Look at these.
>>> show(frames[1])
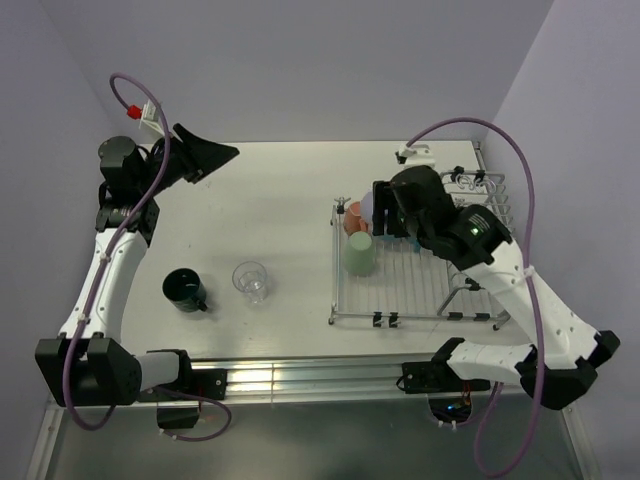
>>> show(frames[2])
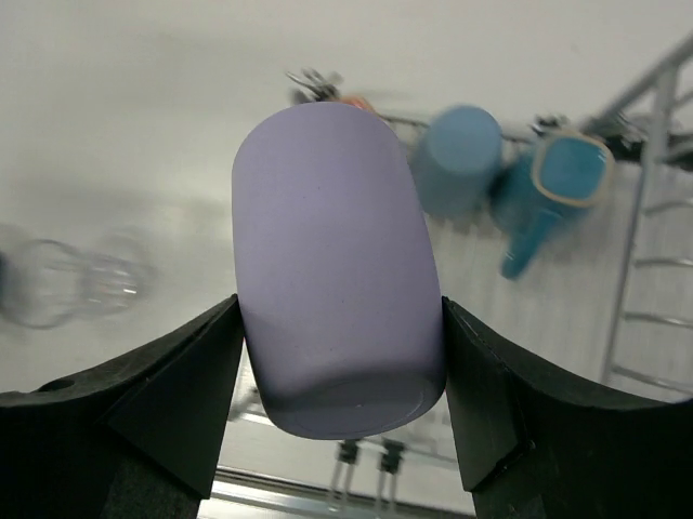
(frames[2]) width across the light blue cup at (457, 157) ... 0.064 m.
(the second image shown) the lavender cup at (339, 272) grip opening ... 0.065 m.
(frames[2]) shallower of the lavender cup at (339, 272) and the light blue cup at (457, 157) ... The lavender cup.
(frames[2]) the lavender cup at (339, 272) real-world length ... 0.123 m.
